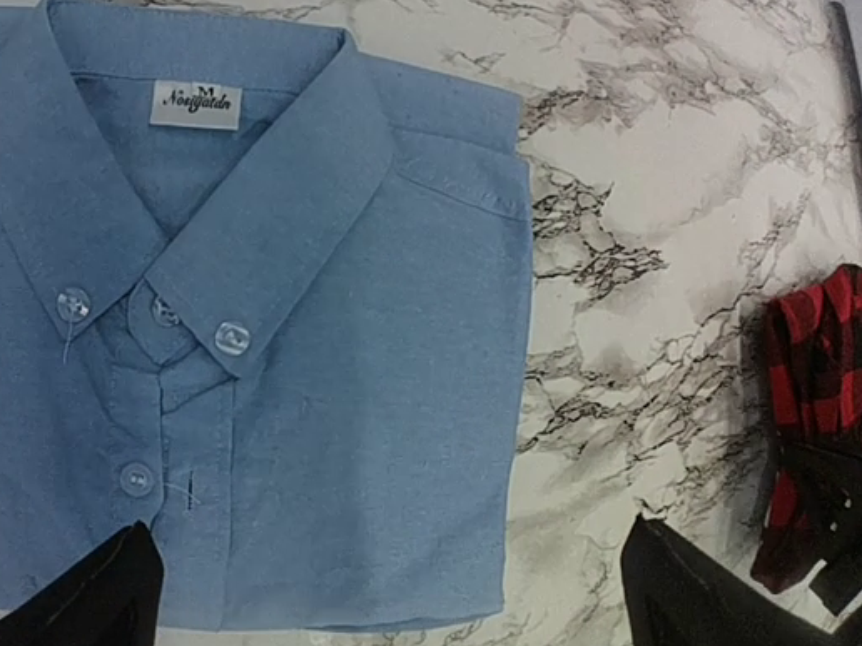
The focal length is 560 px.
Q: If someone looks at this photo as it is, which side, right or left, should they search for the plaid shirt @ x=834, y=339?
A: Right.
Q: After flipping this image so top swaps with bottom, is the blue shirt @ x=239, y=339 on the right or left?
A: Left.
